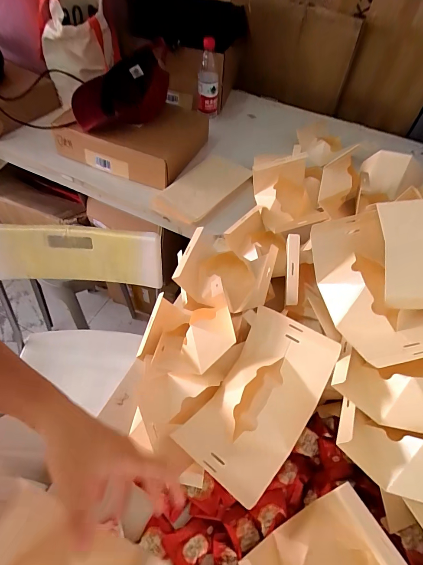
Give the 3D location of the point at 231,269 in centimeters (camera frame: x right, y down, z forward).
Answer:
(3.8, -2.4, 60.4)

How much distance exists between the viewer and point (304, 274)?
582mm

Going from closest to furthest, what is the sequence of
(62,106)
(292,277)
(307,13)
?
(292,277), (62,106), (307,13)

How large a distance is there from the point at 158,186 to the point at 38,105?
55.5cm

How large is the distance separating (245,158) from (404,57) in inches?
22.94

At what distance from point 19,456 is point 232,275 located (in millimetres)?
418

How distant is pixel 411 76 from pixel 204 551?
1.382 metres

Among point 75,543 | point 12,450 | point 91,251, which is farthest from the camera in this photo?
point 91,251

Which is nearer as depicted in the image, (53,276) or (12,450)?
(12,450)

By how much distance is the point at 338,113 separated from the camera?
1.183 metres

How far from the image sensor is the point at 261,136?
102.9 centimetres

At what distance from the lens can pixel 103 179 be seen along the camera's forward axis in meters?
0.828

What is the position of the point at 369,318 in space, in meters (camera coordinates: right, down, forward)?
(0.211, 0.048, 0.423)

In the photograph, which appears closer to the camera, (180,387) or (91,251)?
(180,387)

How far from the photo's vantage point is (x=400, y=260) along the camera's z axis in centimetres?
42.9

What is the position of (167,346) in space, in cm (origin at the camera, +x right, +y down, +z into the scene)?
(-7.3, 10.6, 53.0)

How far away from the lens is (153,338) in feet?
1.809

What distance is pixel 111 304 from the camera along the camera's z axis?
4.652 feet

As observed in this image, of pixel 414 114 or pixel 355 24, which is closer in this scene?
pixel 355 24

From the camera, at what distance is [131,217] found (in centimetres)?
104.7

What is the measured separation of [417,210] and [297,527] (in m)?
0.436

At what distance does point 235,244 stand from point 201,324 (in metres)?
0.286

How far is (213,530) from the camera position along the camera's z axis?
43.1 cm
